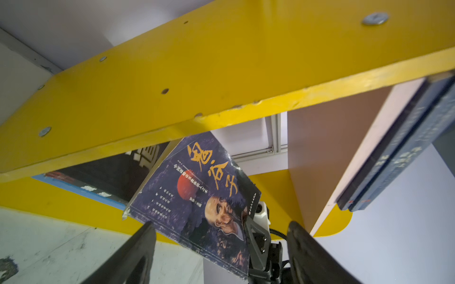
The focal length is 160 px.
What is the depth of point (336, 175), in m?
0.17
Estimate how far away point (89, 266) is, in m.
0.28
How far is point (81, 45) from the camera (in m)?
0.28
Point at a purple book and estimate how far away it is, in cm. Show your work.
Position in the image: (196, 195)
Endpoints: (184, 246), (232, 159)
Size in pixels = sqrt((232 - 184)^2 + (246 - 159)^2) = 99 px
Actual size ≈ 14.3 cm
Distance = focal length * actual size / size in pixels = 160 * 14.3 / 99 = 23.1 cm
